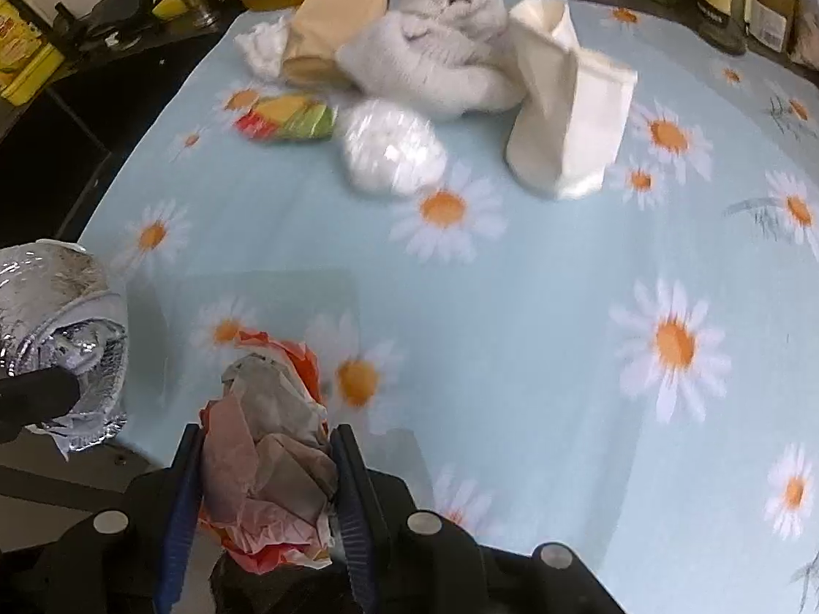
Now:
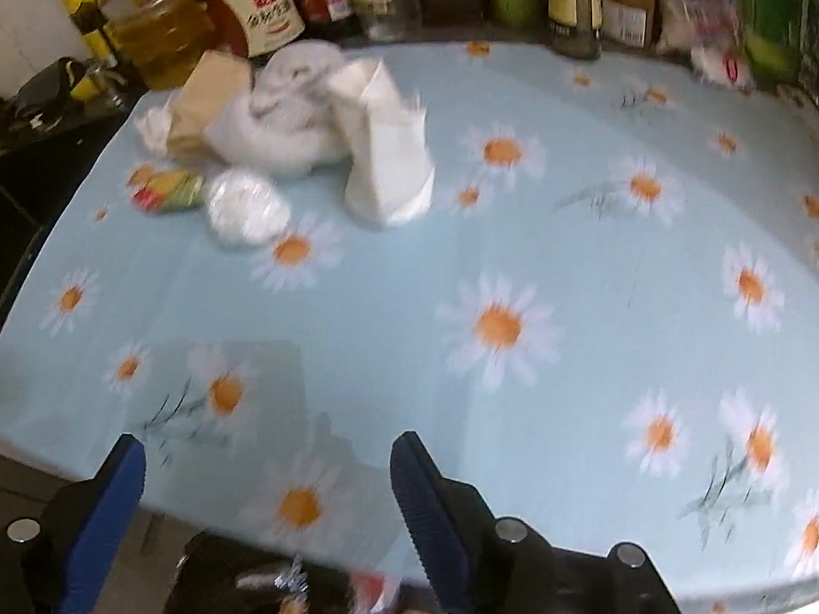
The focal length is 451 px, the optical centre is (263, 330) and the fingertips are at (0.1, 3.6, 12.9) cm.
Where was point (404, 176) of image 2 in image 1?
[598, 143]
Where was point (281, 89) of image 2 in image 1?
[432, 16]
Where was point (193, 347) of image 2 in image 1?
[315, 315]
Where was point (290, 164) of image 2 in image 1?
[450, 104]
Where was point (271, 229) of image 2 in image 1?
[424, 177]
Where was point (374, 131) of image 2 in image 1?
[580, 80]
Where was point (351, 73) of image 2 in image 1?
[527, 11]
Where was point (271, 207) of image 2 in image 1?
[429, 151]
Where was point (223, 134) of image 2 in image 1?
[363, 58]
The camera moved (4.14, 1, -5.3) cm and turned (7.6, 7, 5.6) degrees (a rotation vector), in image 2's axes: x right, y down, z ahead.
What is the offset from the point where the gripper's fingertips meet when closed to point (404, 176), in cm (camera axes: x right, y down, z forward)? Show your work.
Match in image 1: (598, 143)
Lens distortion: too large to triangulate
Depth by eye: about 21.7 cm
Right of the camera: about 7.4 cm
Down from the camera: about -8.0 cm
Offset = (right, down, depth) - fingertips = (7.4, -8.0, 21.7) - (0.1, 3.6, 12.9) = (7.3, -11.6, 8.8) cm
Would closing now pinch that exact spot? no
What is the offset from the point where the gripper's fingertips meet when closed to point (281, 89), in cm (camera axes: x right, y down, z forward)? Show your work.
Match in image 1: (432, 16)
Lens distortion: too large to triangulate
Depth by eye: about 27.9 cm
Right of the camera: about 1.2 cm
Down from the camera: about -16.7 cm
Offset = (right, down, depth) - fingertips = (1.2, -16.7, 27.9) - (0.1, 3.6, 12.9) = (1.1, -20.3, 15.0) cm
Would closing now pinch that exact spot? no
